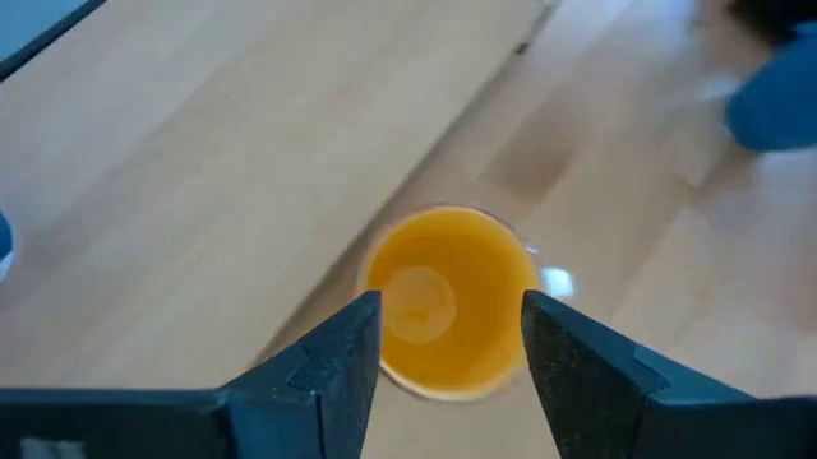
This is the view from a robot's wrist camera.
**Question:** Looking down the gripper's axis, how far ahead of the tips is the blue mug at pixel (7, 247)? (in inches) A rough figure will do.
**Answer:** 3 inches along the approach axis.

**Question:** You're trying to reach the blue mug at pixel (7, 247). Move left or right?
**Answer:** I'm going with left.

